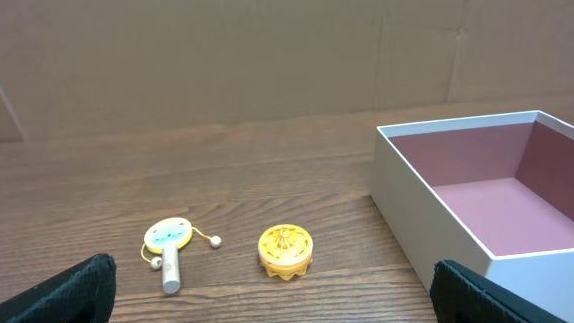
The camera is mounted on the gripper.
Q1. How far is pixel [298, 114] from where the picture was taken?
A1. 24.5 inches

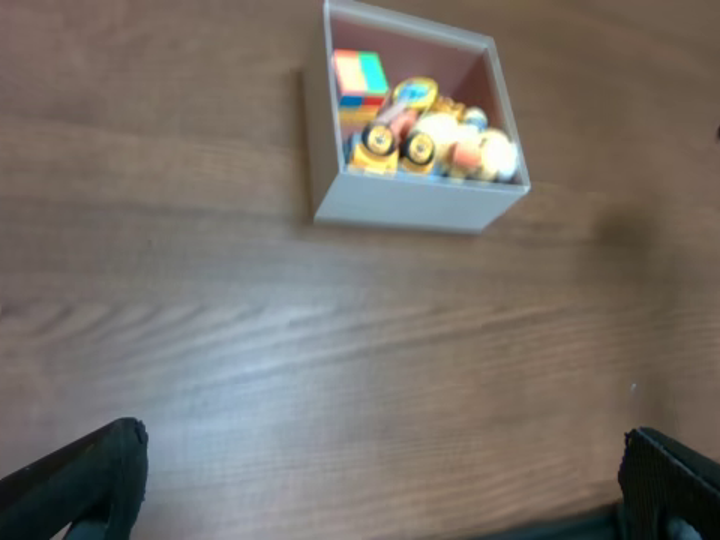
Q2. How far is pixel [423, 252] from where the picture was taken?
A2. 19.6 inches

